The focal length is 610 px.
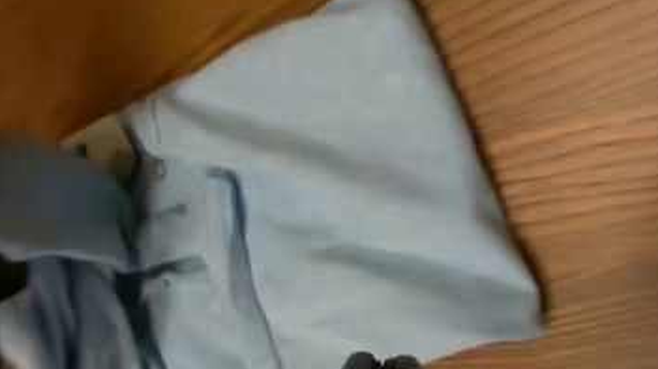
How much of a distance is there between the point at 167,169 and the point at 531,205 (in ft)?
0.780

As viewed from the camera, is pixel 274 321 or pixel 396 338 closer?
pixel 396 338

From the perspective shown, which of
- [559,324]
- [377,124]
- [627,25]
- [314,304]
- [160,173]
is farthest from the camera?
[160,173]

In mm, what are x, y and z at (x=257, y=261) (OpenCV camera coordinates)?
(-44, 48, 391)

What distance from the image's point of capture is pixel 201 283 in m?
0.409

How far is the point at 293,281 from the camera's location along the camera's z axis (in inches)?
14.94

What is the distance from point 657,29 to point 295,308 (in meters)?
0.253

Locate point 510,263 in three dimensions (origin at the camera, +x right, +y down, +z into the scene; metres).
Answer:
(0.092, 0.040, 0.302)

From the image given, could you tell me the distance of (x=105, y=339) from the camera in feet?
1.332

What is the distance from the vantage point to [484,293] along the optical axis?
1.010 feet

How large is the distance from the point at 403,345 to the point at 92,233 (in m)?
0.195

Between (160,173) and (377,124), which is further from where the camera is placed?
(160,173)

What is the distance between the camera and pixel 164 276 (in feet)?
1.392

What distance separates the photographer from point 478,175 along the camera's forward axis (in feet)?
1.010

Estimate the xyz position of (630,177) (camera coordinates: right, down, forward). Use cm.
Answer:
(14.0, -0.3, 27.0)

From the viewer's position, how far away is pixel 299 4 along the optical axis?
0.353m

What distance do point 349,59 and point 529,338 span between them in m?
0.177

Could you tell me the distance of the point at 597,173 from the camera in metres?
0.278

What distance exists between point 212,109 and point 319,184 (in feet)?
0.300

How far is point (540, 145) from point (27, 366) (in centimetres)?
30.8

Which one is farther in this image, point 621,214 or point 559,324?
point 559,324

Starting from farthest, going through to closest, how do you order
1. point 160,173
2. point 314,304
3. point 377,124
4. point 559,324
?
point 160,173
point 314,304
point 377,124
point 559,324

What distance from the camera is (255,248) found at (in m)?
0.391
